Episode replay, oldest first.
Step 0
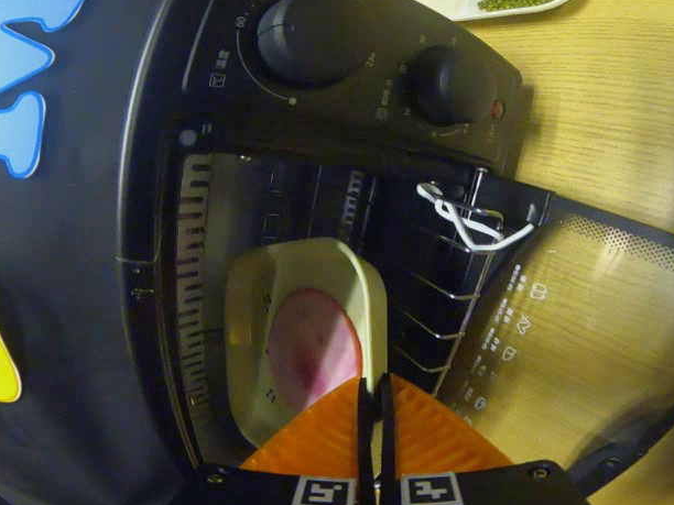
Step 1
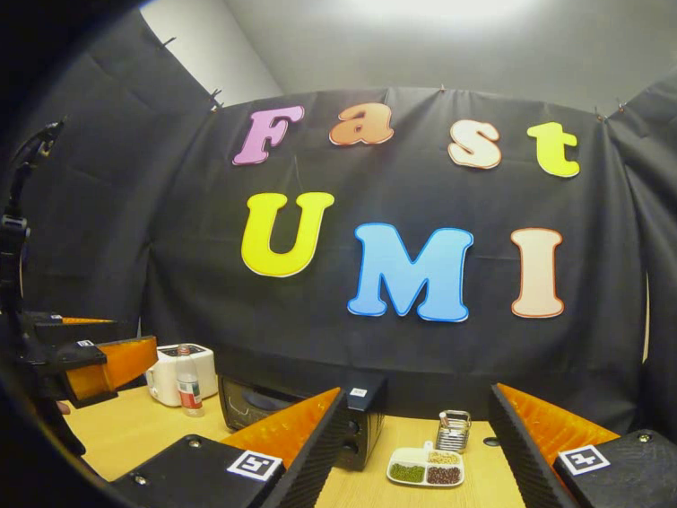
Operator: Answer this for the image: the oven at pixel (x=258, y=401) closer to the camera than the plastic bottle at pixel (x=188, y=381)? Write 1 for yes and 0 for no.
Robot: 1
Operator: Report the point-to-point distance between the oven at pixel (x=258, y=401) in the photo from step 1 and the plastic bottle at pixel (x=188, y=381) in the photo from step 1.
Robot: 10.3 in
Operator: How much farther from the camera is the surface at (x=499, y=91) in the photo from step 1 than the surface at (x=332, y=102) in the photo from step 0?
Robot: 31.6 in
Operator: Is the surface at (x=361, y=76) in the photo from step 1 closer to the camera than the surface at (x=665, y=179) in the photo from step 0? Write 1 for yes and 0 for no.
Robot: 0
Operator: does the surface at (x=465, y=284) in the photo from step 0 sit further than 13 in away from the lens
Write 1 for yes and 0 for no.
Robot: 0
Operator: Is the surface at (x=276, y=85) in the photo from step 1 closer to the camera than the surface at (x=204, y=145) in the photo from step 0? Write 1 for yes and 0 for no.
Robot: 0
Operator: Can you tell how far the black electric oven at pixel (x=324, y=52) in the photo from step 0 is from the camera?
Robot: 3.4 in
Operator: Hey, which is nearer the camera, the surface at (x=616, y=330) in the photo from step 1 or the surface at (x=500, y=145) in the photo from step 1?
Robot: the surface at (x=616, y=330) in the photo from step 1
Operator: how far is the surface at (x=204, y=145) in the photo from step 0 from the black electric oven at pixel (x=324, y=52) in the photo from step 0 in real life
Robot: 1.9 in
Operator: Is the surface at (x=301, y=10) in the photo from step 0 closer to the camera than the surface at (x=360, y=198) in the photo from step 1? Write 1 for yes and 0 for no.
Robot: 1
